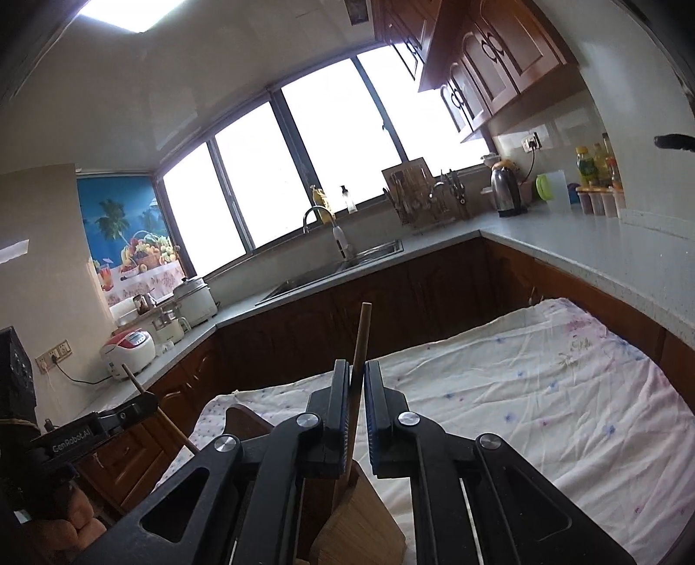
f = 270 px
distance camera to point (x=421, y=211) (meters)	1.37
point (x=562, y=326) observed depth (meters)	0.32
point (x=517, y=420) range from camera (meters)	0.24
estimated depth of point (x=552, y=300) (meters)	0.38
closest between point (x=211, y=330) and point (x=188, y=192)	point (x=211, y=330)
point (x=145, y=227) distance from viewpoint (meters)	1.62
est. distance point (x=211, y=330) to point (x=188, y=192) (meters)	1.36
